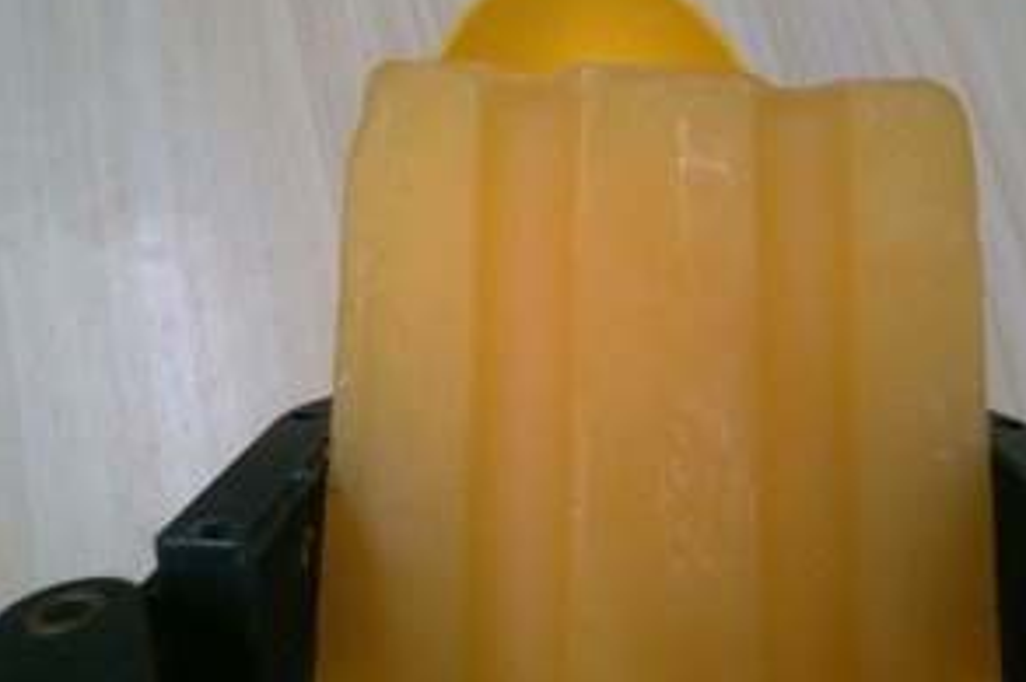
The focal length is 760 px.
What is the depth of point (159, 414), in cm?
18.4
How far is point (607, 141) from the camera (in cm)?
7.6
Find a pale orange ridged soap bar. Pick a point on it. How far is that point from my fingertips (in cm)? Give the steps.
Where the fingertips would meet: pixel (626, 425), depth ~ 11.2 cm
Pale orange ridged soap bar: pixel (649, 313), depth ~ 7.4 cm
Forward = object depth - fingertip depth = 7.4 - 11.2 = -3.8 cm
Right of the fingertips ~ -0.1 cm
Down from the fingertips ~ -1.3 cm
Straight-line distance = sqrt(forward**2 + right**2 + down**2) = sqrt((-3.8)**2 + (-0.1)**2 + (-1.3)**2) = 4.0 cm
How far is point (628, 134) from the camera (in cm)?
7.6
